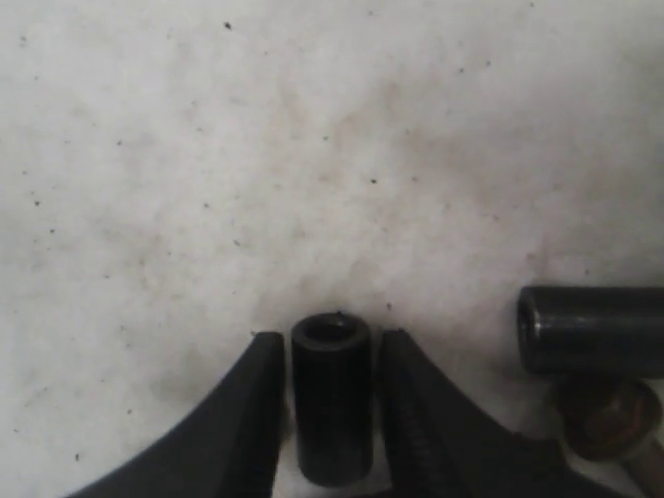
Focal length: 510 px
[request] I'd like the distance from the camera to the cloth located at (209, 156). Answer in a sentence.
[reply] I'd estimate 11.5 centimeters.
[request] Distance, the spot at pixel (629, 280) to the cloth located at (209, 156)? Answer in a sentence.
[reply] They're about 9.5 centimeters apart.
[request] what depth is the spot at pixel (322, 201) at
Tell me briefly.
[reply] Depth: 11.4 centimeters.
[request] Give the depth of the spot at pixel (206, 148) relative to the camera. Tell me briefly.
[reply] Maybe 11.5 centimeters.
